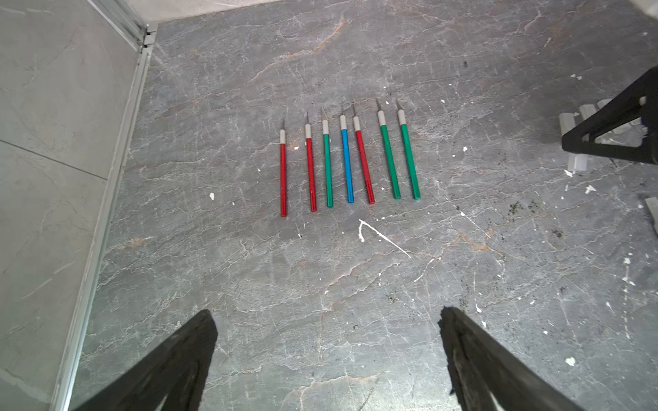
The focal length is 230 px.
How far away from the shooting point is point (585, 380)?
210 mm

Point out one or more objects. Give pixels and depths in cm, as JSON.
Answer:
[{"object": "floor", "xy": [320, 284], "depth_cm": 26.3}]

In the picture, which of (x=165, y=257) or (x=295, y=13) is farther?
(x=295, y=13)

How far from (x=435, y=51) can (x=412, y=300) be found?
1.039ft

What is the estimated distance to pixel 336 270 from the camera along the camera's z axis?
0.265 m

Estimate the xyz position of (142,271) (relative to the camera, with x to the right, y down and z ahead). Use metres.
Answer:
(-0.239, 0.090, 0.295)

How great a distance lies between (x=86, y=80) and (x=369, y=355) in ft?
1.861

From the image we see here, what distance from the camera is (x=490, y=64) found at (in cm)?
31.3

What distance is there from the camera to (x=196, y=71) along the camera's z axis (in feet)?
1.246

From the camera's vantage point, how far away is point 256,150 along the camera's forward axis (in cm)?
32.2

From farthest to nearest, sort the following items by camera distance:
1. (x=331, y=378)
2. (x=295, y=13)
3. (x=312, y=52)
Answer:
(x=295, y=13) → (x=312, y=52) → (x=331, y=378)

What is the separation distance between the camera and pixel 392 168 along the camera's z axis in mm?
284

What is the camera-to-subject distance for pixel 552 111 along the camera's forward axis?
28.4 cm

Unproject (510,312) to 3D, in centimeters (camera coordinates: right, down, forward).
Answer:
(18.3, 11.0, 23.2)

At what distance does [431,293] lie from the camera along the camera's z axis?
24.6 centimetres

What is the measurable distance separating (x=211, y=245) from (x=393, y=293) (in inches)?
8.95

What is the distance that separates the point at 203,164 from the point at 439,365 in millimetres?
364

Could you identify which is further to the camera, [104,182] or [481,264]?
[104,182]
